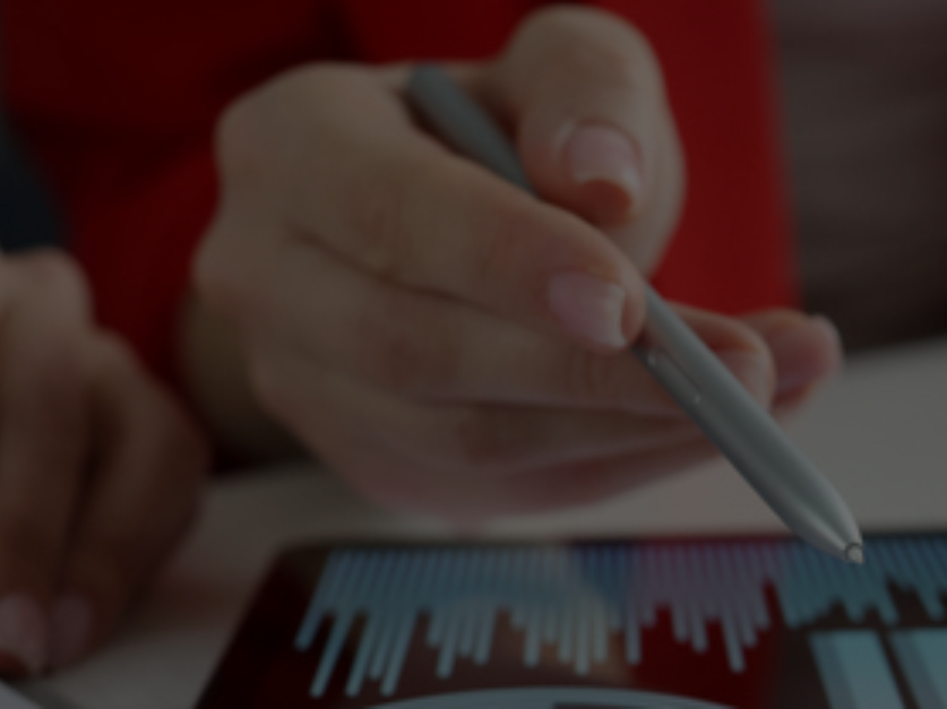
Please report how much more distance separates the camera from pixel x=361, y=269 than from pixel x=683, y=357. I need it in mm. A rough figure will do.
56
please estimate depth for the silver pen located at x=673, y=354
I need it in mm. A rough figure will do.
353
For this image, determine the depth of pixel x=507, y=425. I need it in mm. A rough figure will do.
416
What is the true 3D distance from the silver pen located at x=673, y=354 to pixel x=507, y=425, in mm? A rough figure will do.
74
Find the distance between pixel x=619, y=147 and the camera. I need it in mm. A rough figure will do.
379
